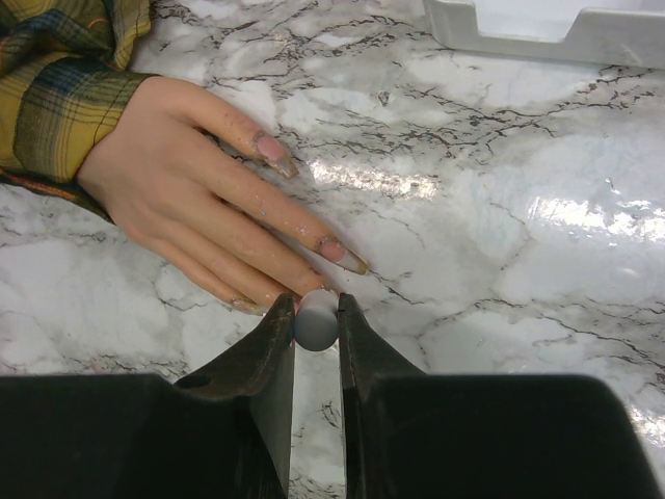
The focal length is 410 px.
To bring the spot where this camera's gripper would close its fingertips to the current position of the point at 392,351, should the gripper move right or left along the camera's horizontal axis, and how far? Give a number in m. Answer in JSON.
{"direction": "right", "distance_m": 0.019}

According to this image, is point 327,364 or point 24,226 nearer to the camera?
point 327,364

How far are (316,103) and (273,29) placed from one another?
4.6 centimetres

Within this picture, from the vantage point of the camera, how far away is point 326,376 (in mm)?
198

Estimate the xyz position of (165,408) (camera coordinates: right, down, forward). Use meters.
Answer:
(-0.017, 0.016, 0.040)

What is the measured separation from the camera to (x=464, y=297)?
0.17 metres

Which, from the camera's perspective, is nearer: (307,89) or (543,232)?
(543,232)

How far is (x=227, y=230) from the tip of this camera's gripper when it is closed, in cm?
6.4

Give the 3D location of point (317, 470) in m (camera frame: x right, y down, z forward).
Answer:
(-0.009, 0.108, 0.201)

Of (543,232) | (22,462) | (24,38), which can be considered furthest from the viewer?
(24,38)

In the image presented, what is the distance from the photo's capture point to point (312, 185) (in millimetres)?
198

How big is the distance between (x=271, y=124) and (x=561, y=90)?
0.425ft

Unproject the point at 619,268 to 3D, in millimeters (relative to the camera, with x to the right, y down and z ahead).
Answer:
(110, 7, 156)

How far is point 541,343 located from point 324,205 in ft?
0.37

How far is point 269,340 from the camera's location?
0.10 meters

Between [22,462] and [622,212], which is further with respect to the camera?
[622,212]

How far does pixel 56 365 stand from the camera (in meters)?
0.26

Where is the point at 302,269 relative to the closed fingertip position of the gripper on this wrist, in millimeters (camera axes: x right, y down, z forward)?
(-9, -11, 37)

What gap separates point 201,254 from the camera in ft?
0.65

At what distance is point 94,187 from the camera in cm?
20.7

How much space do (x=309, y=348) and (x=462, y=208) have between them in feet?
0.29

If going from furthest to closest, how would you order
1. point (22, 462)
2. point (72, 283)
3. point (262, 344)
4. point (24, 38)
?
1. point (72, 283)
2. point (24, 38)
3. point (262, 344)
4. point (22, 462)

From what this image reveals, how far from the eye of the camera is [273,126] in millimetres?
204

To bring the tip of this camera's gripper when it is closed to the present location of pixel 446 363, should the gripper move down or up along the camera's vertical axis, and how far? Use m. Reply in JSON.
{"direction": "down", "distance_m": 0.029}

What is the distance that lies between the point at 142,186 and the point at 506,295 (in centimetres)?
17.1

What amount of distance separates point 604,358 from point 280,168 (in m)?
0.16

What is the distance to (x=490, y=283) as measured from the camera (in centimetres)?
17.2
